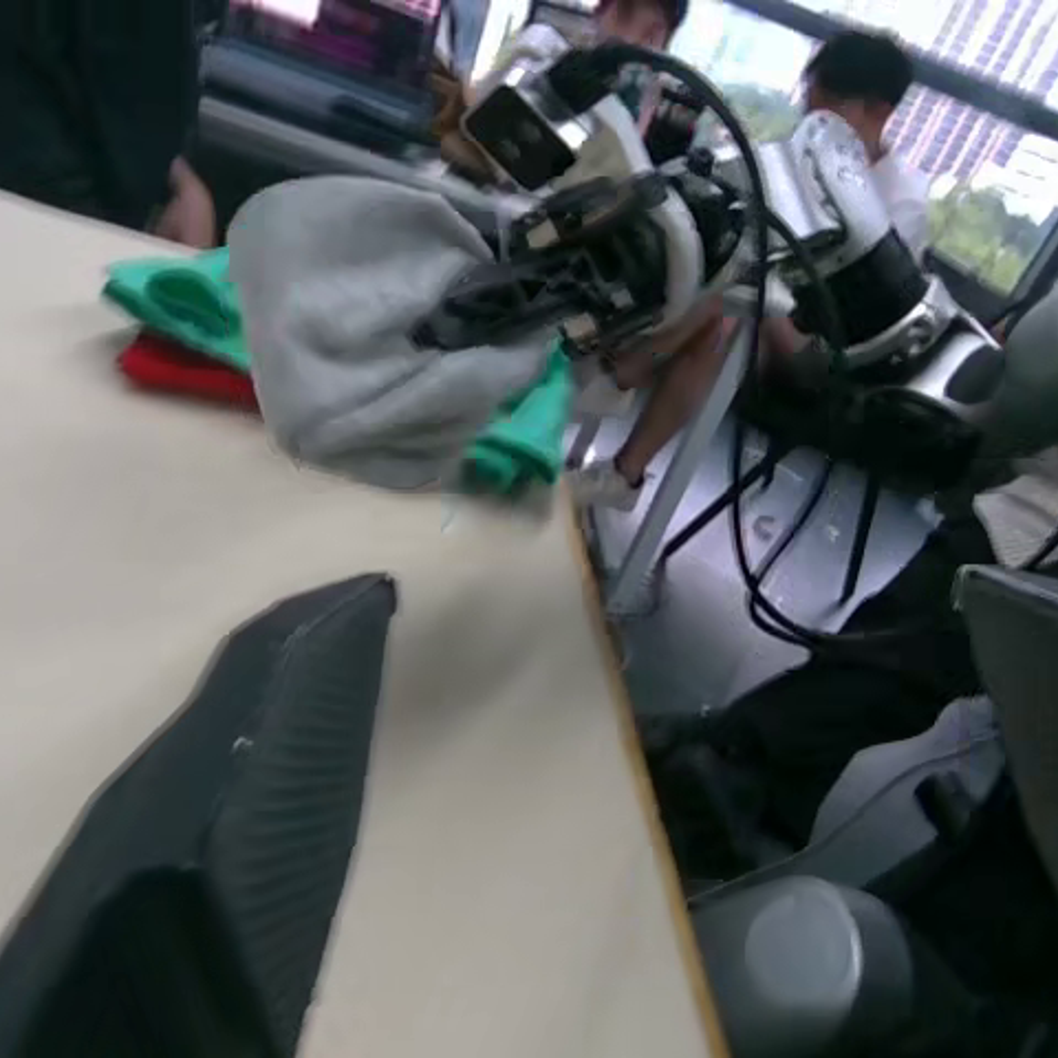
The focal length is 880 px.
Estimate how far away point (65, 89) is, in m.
0.819
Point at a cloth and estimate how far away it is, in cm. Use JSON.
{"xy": [340, 258], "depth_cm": 27.2}
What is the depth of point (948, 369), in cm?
40.7
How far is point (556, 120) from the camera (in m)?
0.314
